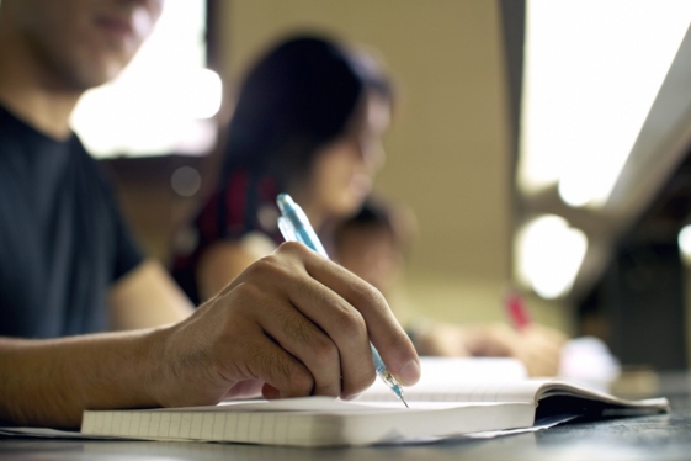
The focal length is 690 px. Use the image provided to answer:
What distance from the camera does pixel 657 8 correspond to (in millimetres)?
532

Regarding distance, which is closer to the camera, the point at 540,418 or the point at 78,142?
the point at 540,418

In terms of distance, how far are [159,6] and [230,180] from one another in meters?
0.33

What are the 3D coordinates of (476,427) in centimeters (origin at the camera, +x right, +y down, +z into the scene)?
(7, 10, 35)

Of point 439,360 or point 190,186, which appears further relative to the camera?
point 190,186

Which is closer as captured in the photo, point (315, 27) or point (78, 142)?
point (78, 142)

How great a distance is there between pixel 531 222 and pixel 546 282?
108cm

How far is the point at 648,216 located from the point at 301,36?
693 mm

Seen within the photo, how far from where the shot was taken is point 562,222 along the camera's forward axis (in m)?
1.25

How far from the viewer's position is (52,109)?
0.85m

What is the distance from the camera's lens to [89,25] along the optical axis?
0.79 meters

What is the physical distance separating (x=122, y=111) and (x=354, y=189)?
1181 mm

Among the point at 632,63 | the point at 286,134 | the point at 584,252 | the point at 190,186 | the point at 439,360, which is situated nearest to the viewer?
the point at 632,63

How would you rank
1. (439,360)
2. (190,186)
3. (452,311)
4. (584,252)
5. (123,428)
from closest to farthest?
(123,428) < (439,360) < (584,252) < (190,186) < (452,311)

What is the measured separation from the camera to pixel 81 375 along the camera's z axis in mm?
455

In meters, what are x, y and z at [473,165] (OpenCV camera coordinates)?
(0.49, -0.25, 2.65)

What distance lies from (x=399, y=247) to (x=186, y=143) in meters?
0.77

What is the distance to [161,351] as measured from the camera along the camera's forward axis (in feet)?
1.41

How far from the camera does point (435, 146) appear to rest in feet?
8.64

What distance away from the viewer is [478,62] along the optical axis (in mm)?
2438

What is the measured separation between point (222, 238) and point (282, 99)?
0.30 metres

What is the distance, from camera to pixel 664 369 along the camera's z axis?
1.58m

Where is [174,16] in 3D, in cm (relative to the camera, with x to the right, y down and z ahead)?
(-55, -69, 222)
